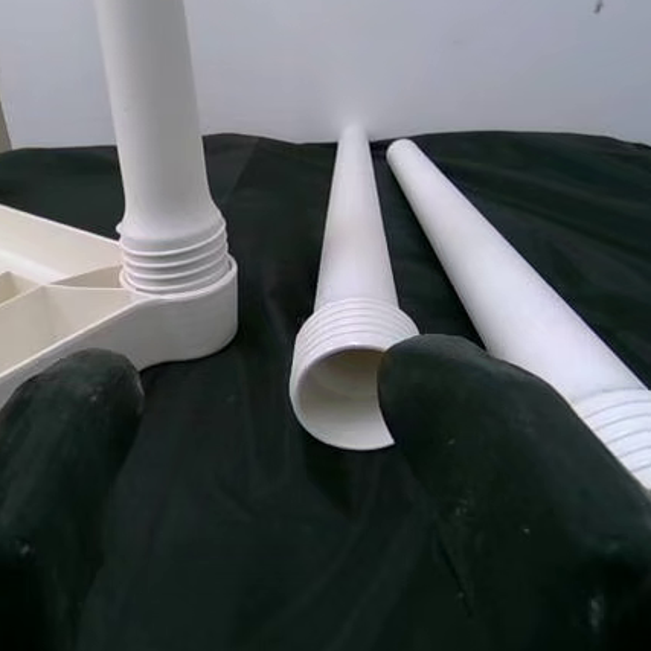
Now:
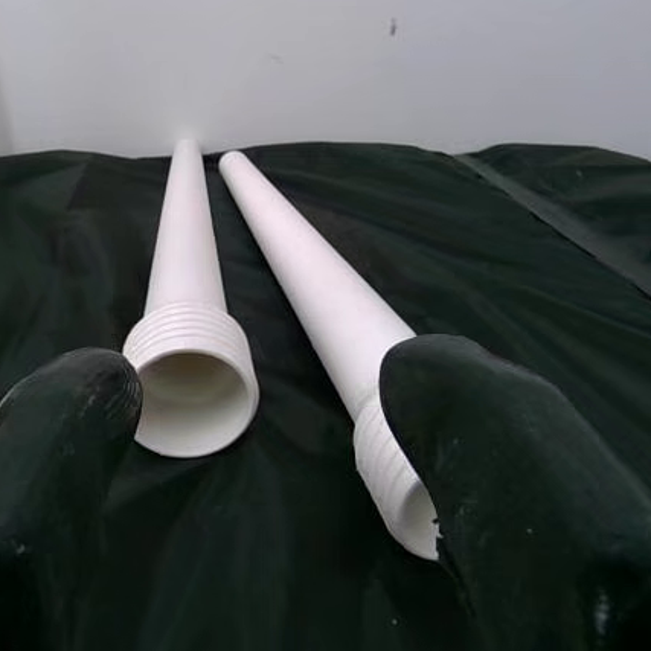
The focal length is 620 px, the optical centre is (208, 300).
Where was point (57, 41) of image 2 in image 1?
[232, 27]
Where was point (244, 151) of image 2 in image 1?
[415, 139]
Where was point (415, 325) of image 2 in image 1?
[605, 337]
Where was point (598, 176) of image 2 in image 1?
out of view
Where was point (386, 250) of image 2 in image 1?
[572, 253]
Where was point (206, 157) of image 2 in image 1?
[374, 145]
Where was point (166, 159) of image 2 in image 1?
[332, 145]
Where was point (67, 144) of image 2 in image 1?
[235, 128]
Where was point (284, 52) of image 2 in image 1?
[467, 35]
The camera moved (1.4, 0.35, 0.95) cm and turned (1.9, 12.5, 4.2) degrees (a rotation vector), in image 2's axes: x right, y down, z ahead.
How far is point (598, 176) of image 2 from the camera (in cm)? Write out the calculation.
Match in image 1: out of view, so can't triangulate
Depth by eye ≈ 42.7 cm
